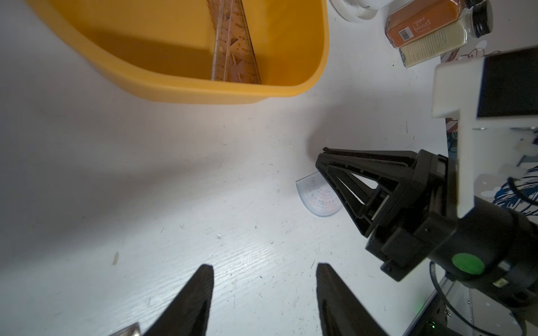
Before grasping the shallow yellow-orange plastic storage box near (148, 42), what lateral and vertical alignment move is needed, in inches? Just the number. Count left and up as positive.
3.3, 3.9
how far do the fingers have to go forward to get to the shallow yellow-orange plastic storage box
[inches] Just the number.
3.8
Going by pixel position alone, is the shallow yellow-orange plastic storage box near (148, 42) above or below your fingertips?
above
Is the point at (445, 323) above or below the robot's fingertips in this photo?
below
